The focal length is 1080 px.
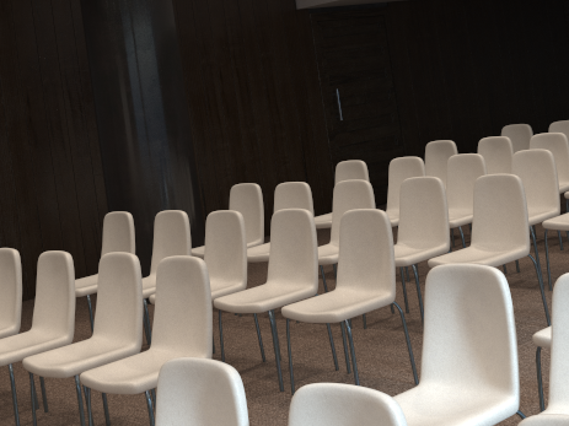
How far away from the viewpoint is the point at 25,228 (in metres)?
10.0

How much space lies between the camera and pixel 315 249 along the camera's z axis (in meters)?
6.25

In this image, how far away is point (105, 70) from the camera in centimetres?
885

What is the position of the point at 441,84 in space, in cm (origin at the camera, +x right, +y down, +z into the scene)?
(205, -168, 1402)

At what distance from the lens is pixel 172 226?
7.31 meters

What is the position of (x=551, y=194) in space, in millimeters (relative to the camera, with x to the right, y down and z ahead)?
(1906, -143, 7849)

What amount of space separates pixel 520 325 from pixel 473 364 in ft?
9.16

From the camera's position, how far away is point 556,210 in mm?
7775

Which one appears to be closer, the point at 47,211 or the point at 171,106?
the point at 171,106

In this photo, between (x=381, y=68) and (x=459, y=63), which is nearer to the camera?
(x=381, y=68)

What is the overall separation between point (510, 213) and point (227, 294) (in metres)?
1.77

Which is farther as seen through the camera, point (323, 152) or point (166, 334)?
point (323, 152)

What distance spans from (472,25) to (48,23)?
653 cm

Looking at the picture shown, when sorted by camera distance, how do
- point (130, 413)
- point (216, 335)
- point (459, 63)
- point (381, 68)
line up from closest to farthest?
point (130, 413) → point (216, 335) → point (381, 68) → point (459, 63)

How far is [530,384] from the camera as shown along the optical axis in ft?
18.2

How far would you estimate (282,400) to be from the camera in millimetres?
5856

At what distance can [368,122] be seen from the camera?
518 inches

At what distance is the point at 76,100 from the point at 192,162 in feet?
6.00

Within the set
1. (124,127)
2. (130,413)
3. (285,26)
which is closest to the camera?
(130,413)

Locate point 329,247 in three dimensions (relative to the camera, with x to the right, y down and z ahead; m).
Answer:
(0.31, 0.23, 7.62)

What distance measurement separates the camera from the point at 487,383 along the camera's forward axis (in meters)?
3.93

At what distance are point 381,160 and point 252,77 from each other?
2243mm

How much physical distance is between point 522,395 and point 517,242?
140cm
